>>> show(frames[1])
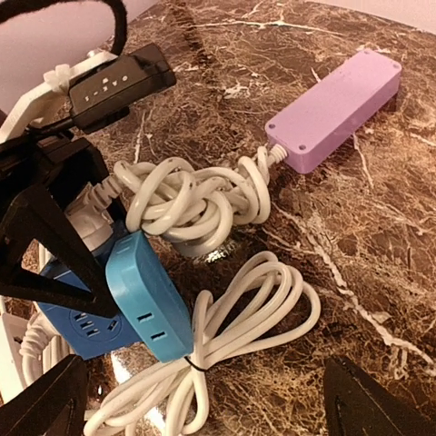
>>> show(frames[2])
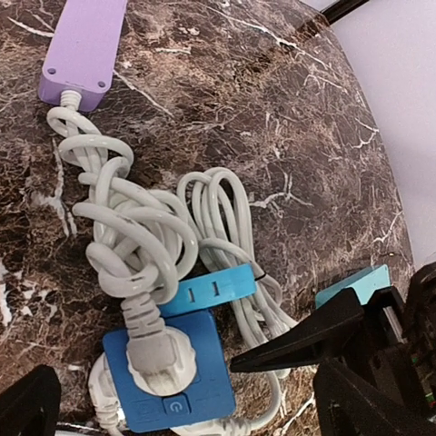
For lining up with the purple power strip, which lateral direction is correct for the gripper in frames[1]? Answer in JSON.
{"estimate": "right"}

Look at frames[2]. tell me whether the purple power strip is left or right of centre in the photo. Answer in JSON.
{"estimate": "left"}

